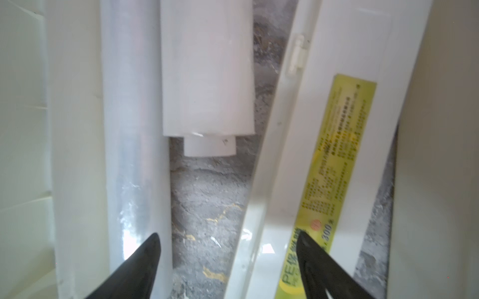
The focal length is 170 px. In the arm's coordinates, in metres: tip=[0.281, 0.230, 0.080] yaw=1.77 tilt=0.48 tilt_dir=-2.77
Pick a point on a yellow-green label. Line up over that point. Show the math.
Yellow-green label: at (351, 94)
Spot straight below the gripper: (237, 203)
Gap right in the image ≈ 0.084 m
Gap up in the image ≈ 0.088 m
Image right, in the arm's axes = (cos(yaw), sin(yaw)) = (cos(1.77), sin(1.77)) = (-0.198, 0.980)
Image up, in the arm's axes = (-sin(yaw), cos(yaw)) = (-0.980, -0.198)
Move = gap right × image right + gap up × image up = 0.084 × (-0.198, 0.980) + 0.088 × (-0.980, -0.198) = (-0.103, 0.065) m
Target = tip + move = (0.281, 0.230) + (-0.103, 0.065) = (0.178, 0.295) m
Length of the move = √((-0.103)² + 0.065²) = 0.122 m
Lined up before the move (within 0.02 m)? 0.122 ≥ 0.02, so no
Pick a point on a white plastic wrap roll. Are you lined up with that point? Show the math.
White plastic wrap roll: at (207, 29)
Spot straight below the gripper: (237, 203)
Gap right in the image ≈ -0.018 m
Gap up in the image ≈ 0.124 m
Image right, in the arm's axes = (cos(yaw), sin(yaw)) = (cos(1.77), sin(1.77)) = (-0.198, 0.980)
Image up, in the arm's axes = (-sin(yaw), cos(yaw)) = (-0.980, -0.198)
Move = gap right × image right + gap up × image up = -0.018 × (-0.198, 0.980) + 0.124 × (-0.980, -0.198) = (-0.118, -0.042) m
Target = tip + move = (0.281, 0.230) + (-0.118, -0.042) = (0.163, 0.188) m
Length of the move = √((-0.118)² + (-0.042)²) = 0.125 m
Lined up (within 0.02 m)? 0.125 ≥ 0.02, so no
